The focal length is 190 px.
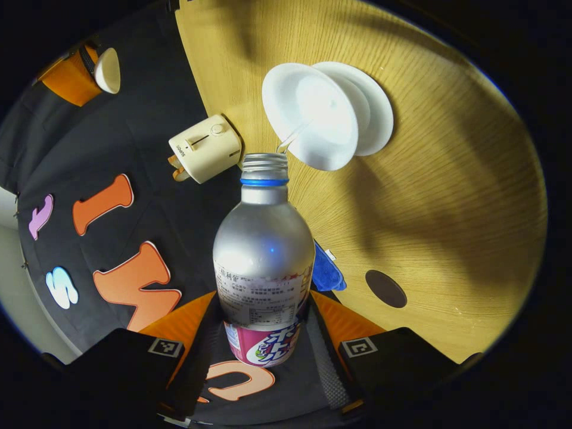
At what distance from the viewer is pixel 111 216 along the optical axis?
38.4cm

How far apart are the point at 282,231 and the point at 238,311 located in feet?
0.190

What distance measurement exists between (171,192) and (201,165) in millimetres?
220

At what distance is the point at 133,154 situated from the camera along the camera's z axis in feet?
1.399

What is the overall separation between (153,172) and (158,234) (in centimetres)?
22.8

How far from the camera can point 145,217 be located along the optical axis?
0.412 m

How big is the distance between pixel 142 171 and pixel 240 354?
23.59 inches

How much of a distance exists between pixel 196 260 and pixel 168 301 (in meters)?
0.142

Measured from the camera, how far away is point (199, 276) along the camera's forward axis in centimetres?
39.4

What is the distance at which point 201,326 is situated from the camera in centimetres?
8.2

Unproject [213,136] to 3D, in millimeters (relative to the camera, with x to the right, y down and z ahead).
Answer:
(-127, -161, 300)

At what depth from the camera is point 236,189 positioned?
0.502 meters

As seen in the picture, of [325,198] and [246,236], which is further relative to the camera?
[325,198]

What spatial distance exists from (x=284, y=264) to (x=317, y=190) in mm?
191

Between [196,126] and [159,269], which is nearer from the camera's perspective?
[196,126]

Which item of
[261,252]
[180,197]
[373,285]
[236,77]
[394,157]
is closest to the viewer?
[261,252]

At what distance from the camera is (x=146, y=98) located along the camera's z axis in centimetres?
39.4

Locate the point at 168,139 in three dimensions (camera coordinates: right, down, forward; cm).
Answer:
(-35.5, -27.2, 46.5)

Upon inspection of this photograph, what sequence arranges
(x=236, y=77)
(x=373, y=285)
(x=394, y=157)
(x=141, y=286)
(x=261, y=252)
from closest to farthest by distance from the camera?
(x=261, y=252) < (x=394, y=157) < (x=236, y=77) < (x=373, y=285) < (x=141, y=286)

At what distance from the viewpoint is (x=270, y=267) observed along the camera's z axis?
85mm

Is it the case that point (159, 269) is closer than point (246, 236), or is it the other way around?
point (246, 236)

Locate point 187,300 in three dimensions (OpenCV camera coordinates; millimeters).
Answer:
(-225, 232, 364)

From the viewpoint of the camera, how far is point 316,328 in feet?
0.305
